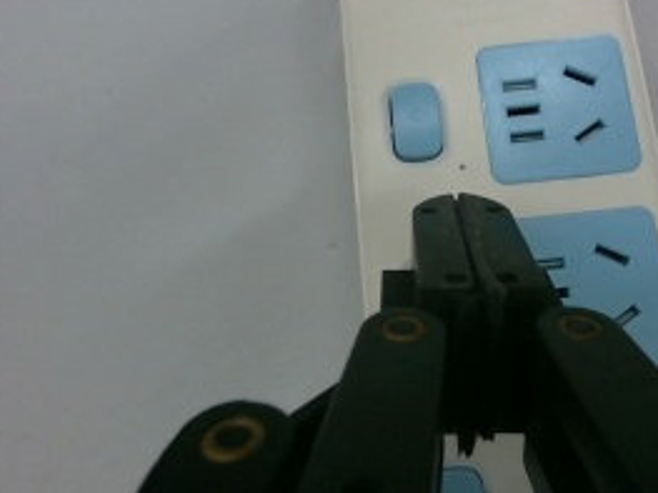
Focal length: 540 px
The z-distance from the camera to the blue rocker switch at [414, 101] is 13 centimetres.
